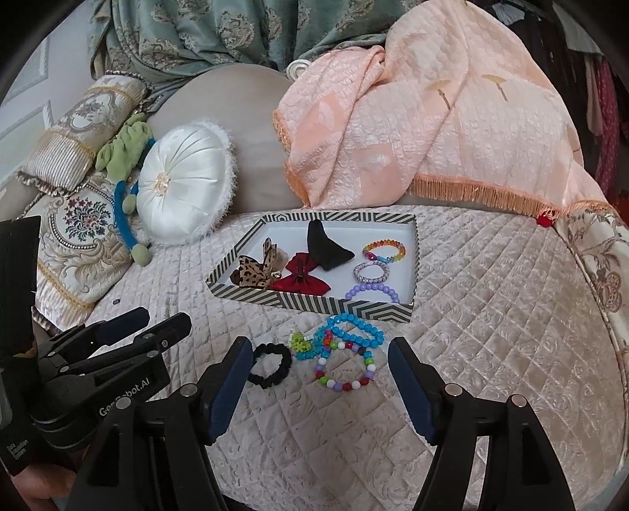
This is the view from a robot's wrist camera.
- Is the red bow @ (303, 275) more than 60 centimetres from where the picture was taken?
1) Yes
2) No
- 2
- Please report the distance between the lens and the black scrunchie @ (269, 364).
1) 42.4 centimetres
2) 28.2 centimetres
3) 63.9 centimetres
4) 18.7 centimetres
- 2
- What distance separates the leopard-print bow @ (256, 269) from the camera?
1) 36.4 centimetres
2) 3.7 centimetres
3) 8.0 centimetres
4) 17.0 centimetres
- 1
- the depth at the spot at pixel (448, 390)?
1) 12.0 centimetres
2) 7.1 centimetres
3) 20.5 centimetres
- 2
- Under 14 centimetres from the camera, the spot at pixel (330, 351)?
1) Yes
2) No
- 2
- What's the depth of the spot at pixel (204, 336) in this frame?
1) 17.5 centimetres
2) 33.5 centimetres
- 2
